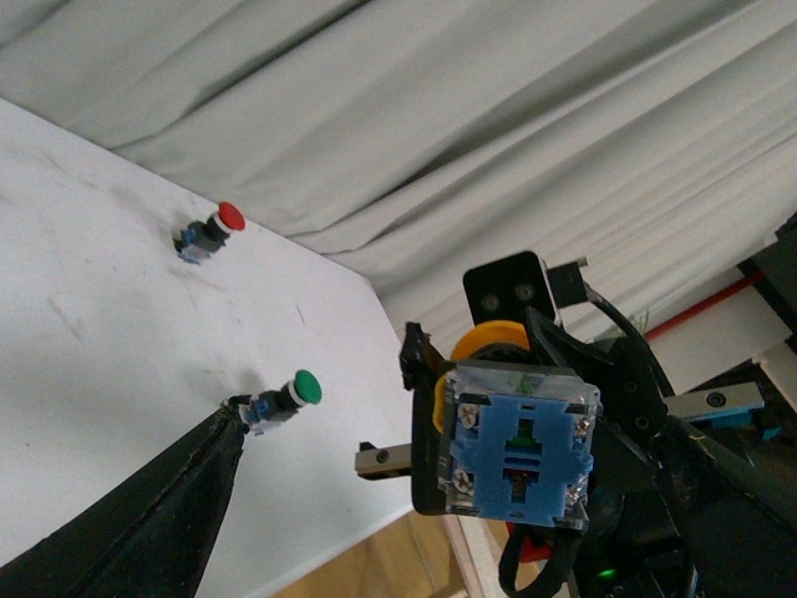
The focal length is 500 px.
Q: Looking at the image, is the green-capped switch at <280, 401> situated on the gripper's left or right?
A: Left.
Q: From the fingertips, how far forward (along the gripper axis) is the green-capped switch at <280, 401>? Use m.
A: 0.302 m.
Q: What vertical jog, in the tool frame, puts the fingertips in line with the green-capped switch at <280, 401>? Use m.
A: Down: 0.260 m.
